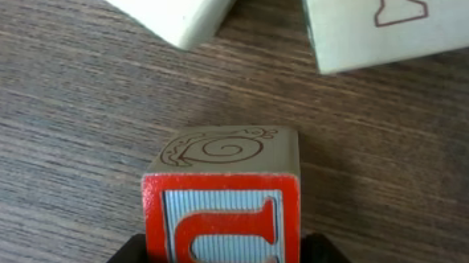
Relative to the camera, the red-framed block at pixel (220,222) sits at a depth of 8.1 cm.
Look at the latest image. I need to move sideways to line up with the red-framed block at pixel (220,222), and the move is 0.1 cm to the left.
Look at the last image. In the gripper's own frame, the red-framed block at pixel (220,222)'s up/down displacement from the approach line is 1.7 cm up.
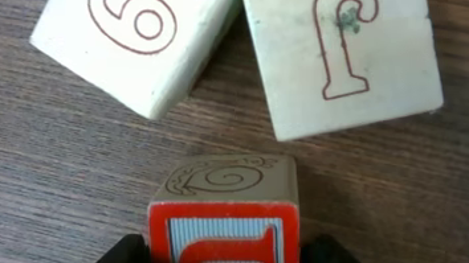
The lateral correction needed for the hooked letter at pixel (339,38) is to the right.
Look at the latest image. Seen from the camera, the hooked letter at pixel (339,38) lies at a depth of 7.4 cm.
